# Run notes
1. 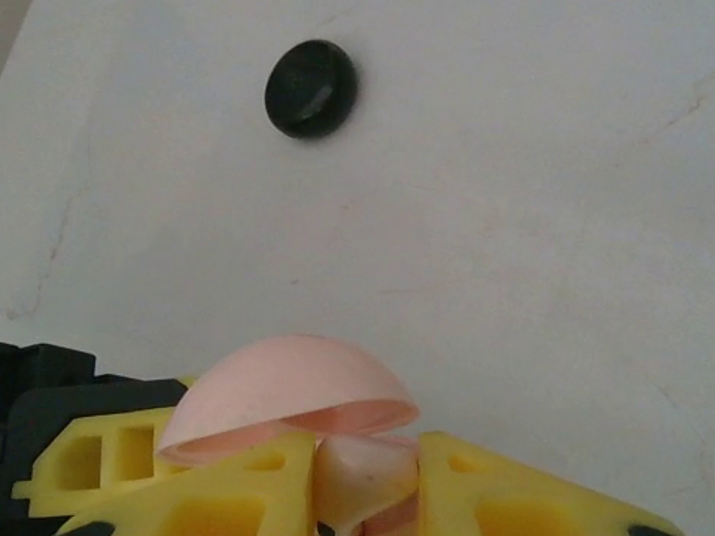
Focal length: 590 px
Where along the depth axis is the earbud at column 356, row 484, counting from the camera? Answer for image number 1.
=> 3 inches
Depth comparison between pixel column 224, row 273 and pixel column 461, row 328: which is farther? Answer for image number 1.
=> pixel column 224, row 273
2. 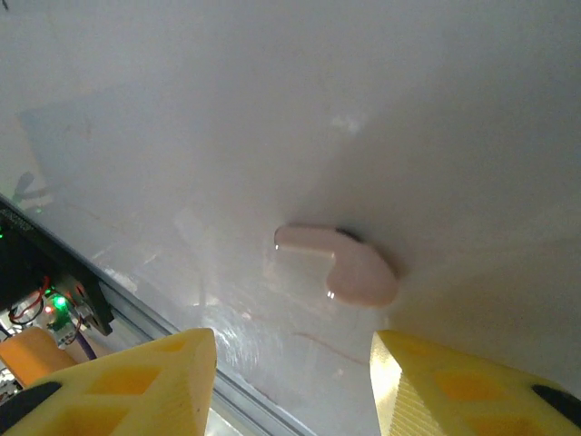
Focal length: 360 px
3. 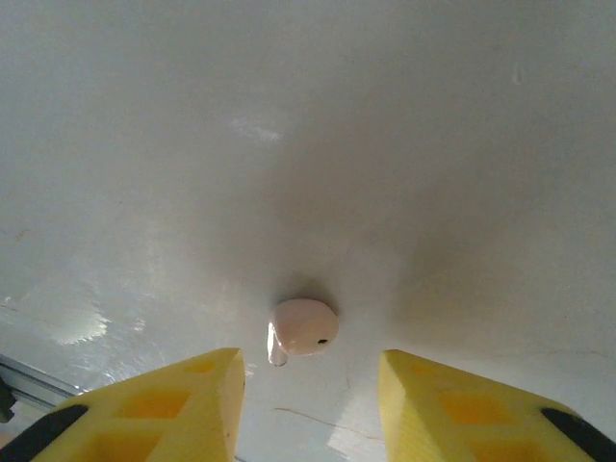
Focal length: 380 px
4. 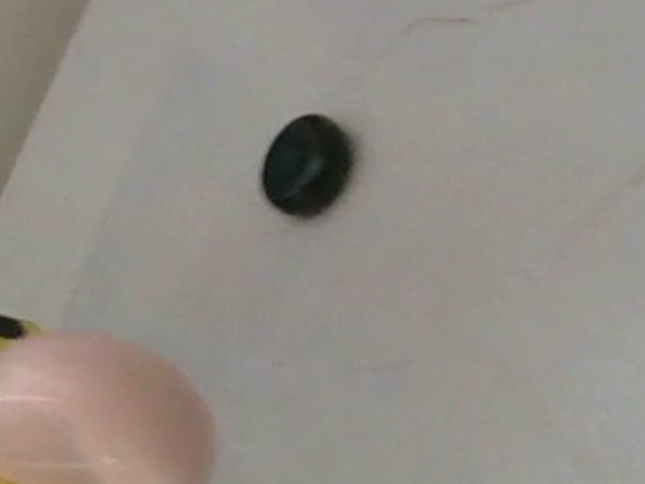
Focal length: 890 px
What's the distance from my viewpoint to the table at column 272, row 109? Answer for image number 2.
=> 3 inches
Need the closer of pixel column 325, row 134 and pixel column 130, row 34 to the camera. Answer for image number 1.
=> pixel column 325, row 134
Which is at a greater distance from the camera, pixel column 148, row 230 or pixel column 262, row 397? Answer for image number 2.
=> pixel column 262, row 397
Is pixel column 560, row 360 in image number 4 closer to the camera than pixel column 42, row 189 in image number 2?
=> no
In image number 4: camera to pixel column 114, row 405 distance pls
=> 6 inches
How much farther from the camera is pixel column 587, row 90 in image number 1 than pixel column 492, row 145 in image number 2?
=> 6 inches
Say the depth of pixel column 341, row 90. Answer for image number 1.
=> 11 inches
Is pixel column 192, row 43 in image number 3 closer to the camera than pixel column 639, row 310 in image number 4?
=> yes
